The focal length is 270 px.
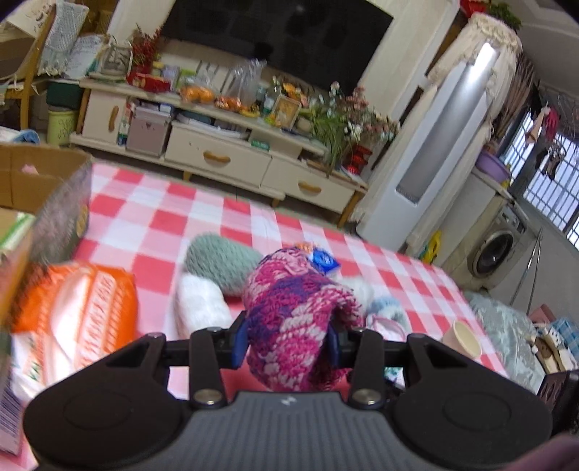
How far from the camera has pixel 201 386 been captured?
64mm

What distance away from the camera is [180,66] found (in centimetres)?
115.0

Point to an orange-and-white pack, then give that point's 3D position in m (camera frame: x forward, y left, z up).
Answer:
(75,312), at (0.135, 0.141, -0.039)

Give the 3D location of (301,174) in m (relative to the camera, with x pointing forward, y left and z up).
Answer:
(1.379, -0.073, 0.417)

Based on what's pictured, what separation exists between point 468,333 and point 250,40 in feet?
5.058

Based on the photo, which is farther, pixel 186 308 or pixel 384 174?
pixel 384 174

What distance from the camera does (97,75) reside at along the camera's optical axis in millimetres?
892

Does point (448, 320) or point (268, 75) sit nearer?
point (448, 320)

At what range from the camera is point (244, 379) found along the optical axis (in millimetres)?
237

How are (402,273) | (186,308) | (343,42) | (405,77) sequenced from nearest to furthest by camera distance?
(186,308) < (402,273) < (343,42) < (405,77)

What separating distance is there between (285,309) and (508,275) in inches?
115.30

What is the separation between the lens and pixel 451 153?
1238 mm

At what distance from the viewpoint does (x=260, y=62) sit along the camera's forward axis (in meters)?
1.059

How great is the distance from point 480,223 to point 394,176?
831mm

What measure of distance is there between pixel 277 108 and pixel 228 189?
51.1cm

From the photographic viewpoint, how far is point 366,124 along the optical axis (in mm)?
1407

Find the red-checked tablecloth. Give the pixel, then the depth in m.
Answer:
[152, 216], 0.357 m

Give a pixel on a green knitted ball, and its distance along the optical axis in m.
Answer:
(220,261), 0.275 m

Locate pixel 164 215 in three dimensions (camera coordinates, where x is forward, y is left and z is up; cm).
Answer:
(37.1, 18.4, 5.6)

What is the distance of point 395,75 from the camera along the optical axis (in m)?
1.336

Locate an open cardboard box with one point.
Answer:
(46,188)
